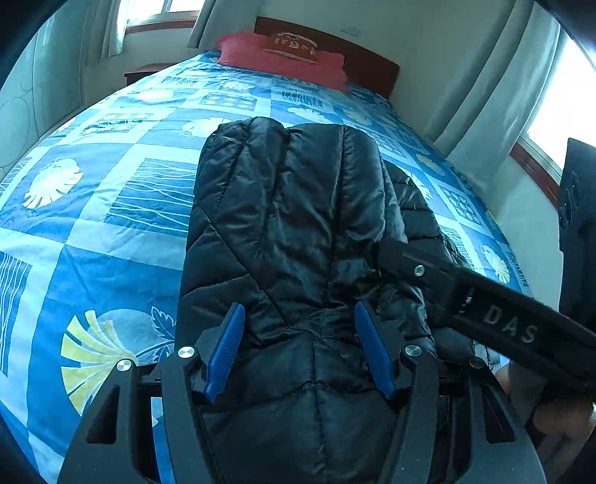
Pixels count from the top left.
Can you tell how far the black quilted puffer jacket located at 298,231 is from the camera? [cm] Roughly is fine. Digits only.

13

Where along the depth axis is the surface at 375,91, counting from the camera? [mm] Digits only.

1381

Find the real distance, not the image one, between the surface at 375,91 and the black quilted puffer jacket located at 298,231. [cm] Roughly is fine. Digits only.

184

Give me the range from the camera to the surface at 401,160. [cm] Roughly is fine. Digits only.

62

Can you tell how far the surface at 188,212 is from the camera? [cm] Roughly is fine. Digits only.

25

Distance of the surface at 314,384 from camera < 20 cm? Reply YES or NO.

YES.

